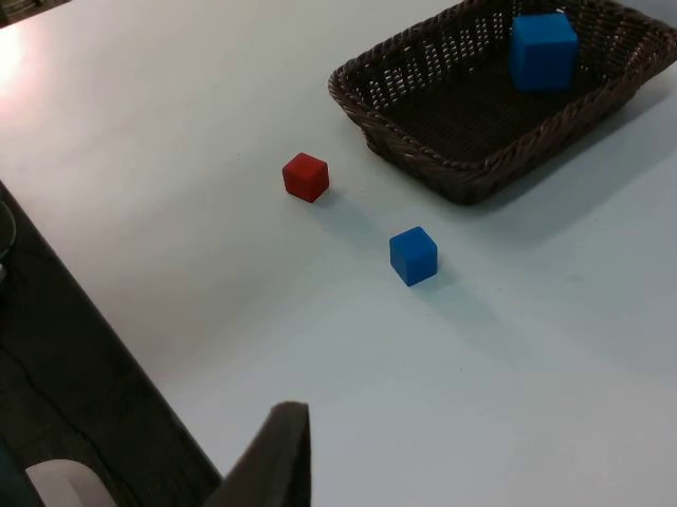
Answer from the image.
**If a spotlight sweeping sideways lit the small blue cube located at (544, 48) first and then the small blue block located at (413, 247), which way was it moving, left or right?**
Left

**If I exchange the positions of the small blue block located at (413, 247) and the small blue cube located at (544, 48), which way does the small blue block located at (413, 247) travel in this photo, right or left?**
Right

